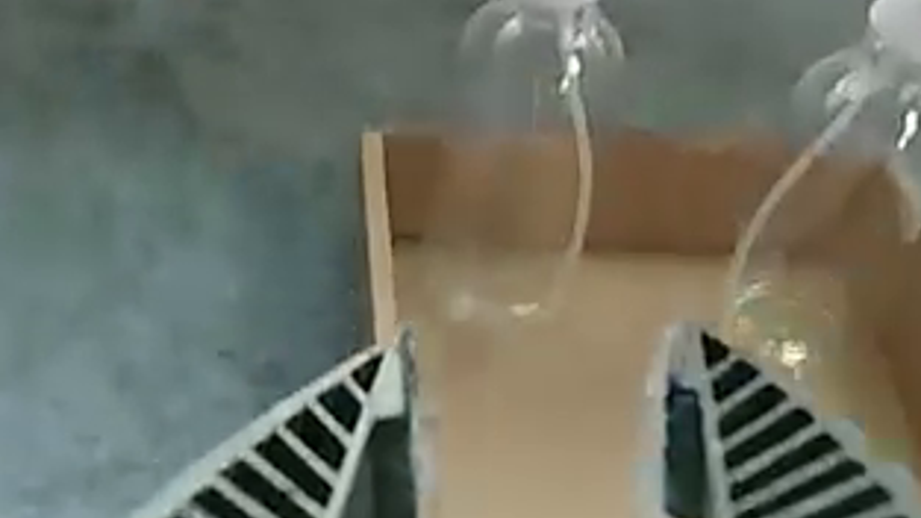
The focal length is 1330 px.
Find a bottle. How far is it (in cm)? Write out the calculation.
Pixel: (542, 54)
Opposite edges: (459, 49), (614, 82)
Apparent span = √((614 - 459)² + (82 - 49)²) = 158 px
Real span ≈ 3.9 cm
Depth = focal length · real span / apparent span = 1330 · 3.9 / 158 = 32.8 cm
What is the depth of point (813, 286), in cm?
38.1
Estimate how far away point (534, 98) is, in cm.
30.5
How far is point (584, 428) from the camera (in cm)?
33.0
